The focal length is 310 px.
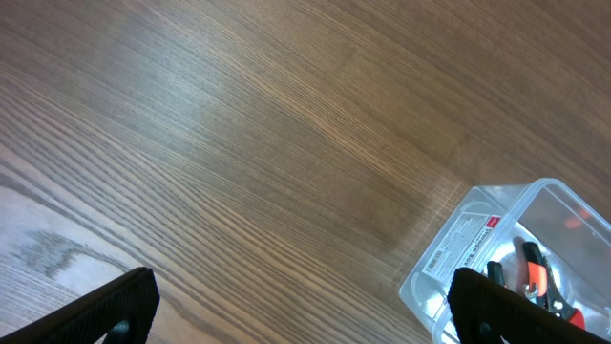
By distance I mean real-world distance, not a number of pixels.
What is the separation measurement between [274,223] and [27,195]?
239 millimetres

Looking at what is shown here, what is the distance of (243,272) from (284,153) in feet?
0.437

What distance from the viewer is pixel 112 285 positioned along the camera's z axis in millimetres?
77

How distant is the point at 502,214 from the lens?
0.272 m

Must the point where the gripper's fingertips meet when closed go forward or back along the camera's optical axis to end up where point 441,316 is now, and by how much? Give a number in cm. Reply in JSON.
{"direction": "forward", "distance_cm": 16.1}

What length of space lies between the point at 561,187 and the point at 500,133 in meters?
0.122

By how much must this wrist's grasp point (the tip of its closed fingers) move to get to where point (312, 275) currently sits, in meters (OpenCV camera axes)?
(0.007, 0.078, 0.242)

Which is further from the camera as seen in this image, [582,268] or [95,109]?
[582,268]

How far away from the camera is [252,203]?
1.072 feet

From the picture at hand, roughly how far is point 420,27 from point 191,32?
255mm

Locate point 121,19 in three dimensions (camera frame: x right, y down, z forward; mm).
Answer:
(-186, -154, 308)

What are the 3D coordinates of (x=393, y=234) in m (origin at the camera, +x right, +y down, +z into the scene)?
(0.099, 0.070, 0.351)

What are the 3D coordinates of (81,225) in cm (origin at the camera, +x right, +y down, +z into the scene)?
(-22.2, 5.2, 30.2)

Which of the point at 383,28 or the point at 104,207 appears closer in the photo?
the point at 104,207

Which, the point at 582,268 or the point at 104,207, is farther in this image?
the point at 582,268

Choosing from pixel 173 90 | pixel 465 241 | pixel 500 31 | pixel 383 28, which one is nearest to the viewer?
pixel 465 241

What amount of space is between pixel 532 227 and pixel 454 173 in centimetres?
12.1

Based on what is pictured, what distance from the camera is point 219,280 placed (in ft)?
1.056

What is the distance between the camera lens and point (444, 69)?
0.361m

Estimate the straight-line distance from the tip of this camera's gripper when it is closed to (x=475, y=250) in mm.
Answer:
230

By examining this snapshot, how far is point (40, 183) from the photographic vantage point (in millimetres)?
296

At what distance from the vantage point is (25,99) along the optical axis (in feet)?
0.965

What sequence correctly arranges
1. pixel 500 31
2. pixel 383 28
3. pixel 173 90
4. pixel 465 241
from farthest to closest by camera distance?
pixel 500 31, pixel 383 28, pixel 173 90, pixel 465 241

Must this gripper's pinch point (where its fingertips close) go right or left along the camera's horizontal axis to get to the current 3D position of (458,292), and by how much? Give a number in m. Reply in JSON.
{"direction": "right", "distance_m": 0.046}

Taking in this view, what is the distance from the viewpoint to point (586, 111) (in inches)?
15.38

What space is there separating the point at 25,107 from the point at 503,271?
54.5 cm

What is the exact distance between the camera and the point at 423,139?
1.171ft
